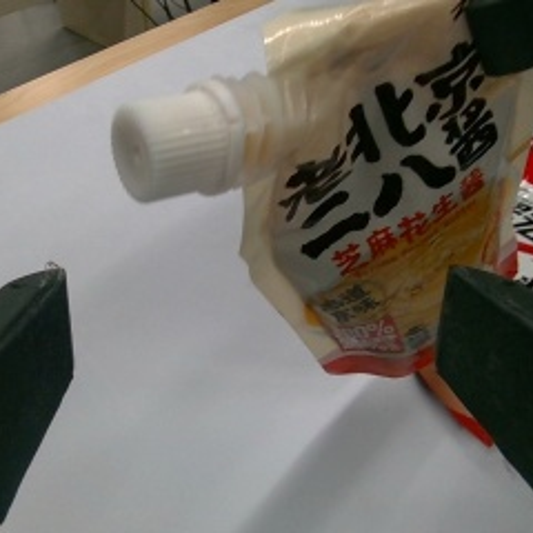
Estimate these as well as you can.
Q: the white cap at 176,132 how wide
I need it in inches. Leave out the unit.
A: 0.6
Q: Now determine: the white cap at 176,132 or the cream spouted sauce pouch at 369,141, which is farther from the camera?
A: cream spouted sauce pouch
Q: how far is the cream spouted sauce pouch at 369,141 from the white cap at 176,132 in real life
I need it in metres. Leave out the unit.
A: 0.053
